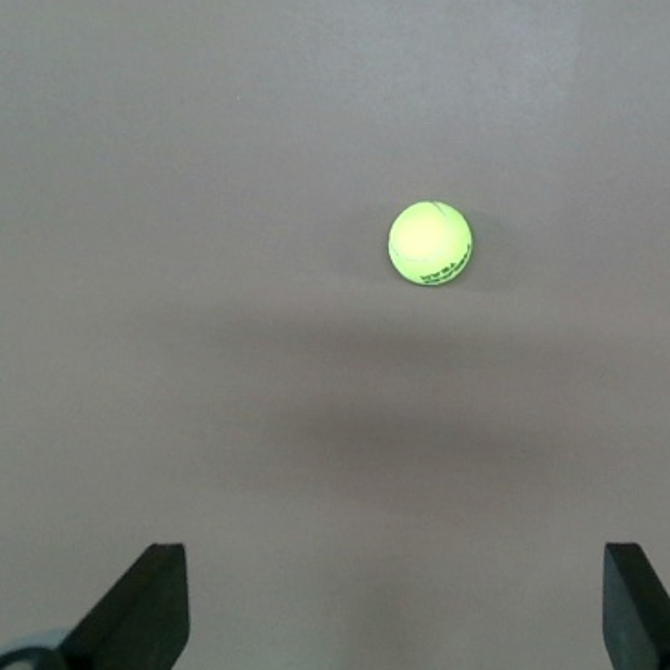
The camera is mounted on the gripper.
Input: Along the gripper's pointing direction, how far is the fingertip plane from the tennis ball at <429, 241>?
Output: 38.6 cm
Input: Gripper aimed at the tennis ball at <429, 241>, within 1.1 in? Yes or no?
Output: No
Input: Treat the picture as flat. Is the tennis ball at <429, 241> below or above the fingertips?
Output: Above
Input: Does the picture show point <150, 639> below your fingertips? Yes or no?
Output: Yes
